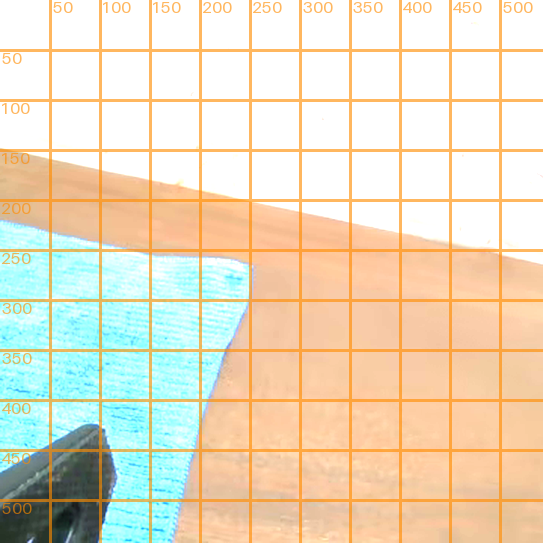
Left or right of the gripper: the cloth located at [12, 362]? Left.
